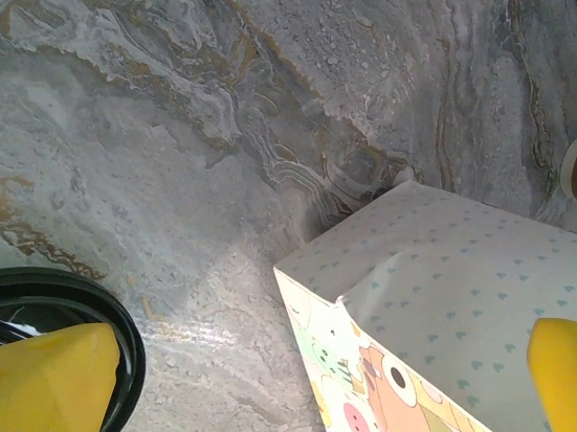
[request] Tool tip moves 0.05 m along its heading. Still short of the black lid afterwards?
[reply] No.
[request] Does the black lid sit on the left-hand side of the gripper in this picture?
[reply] Yes.
